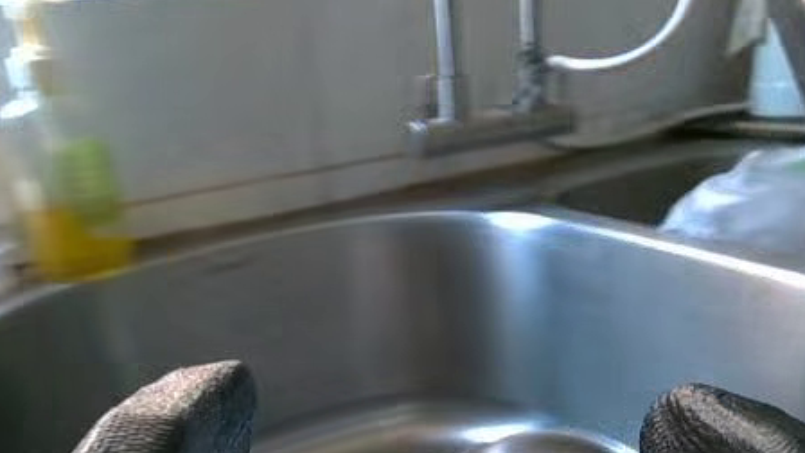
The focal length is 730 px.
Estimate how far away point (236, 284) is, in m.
0.58
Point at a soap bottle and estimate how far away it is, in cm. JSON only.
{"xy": [67, 195], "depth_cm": 50.1}
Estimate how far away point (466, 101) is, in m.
0.59
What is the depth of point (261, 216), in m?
0.64
